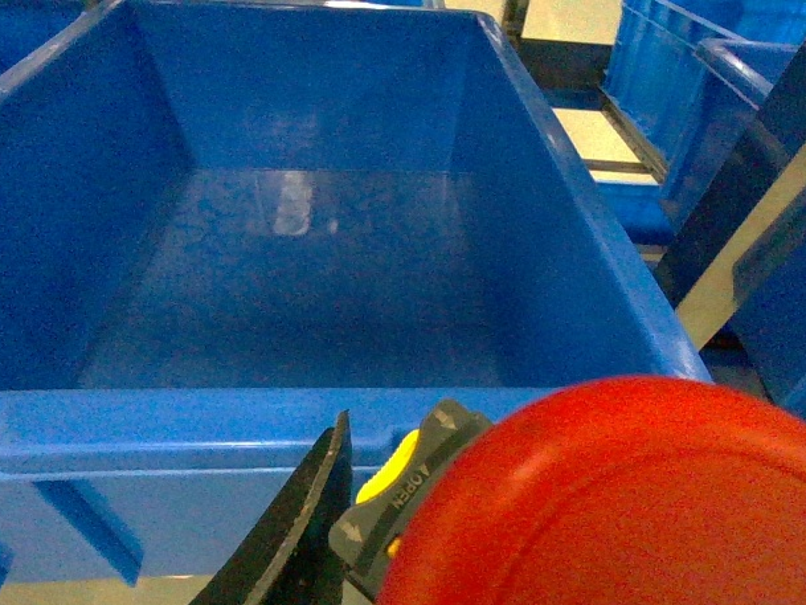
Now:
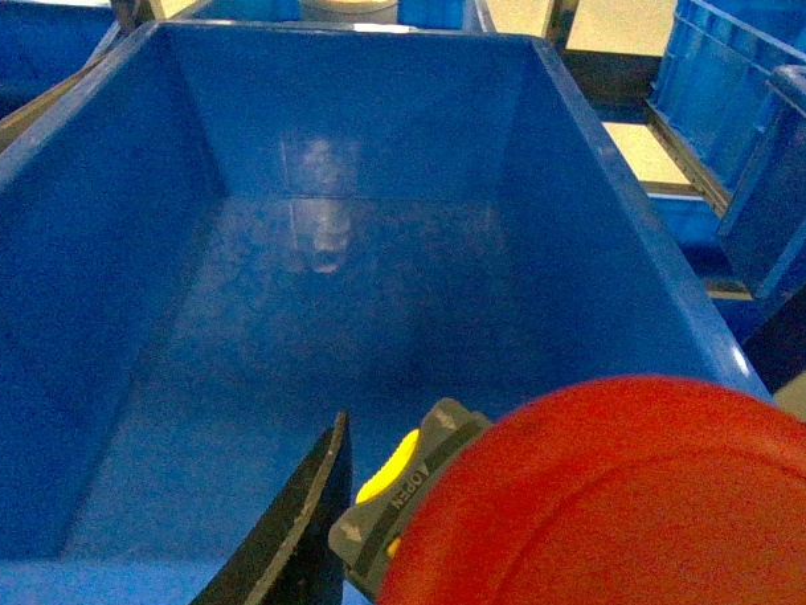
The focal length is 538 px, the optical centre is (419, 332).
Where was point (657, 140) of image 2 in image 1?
[610, 125]
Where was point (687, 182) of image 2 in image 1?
[637, 160]
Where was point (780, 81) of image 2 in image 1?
[704, 52]
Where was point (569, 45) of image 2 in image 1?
[526, 34]
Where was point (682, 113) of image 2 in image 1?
[630, 96]
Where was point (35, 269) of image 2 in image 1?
[4, 206]
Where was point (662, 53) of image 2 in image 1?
[613, 41]
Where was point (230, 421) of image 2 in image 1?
[195, 362]
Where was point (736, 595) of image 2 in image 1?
on the gripper
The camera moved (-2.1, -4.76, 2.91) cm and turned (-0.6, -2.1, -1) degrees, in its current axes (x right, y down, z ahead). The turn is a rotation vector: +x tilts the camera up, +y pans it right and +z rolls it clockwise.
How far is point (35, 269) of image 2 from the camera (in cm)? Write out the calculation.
Match in image 1: (4, 206)
Lens distortion: small
Corrected for the turn = (4, 206) rotated by (0.6, 2.1, 1) degrees = (36, 197)
Disparity in y = 197 - 269 = -72 px
Pixels from centre = 197 - 332 = -135 px
Depth = (focal length · move down - pixels from centre · move ahead) / disparity = (538 · (-4.76) - (-135) · 2.91) / (-72) = (-2560.88 - (-392.85)) / (-72) = -2168.03 / (-72) = 30.1 cm
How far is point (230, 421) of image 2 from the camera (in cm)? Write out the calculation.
Match in image 1: (195, 362)
Lens distortion: small
Corrected for the turn = (195, 362) rotated by (0.6, 2.1, 1) degrees = (217, 352)
Disparity in y = 352 - 421 = -69 px
Pixels from centre = 352 - 332 = 20 px
Depth = (focal length · move down - pixels from centre · move ahead) / disparity = (538 · (-4.76) - 20 · 2.91) / (-69) = (-2560.88 - 58.2) / (-69) = -2619.08 / (-69) = 38.0 cm
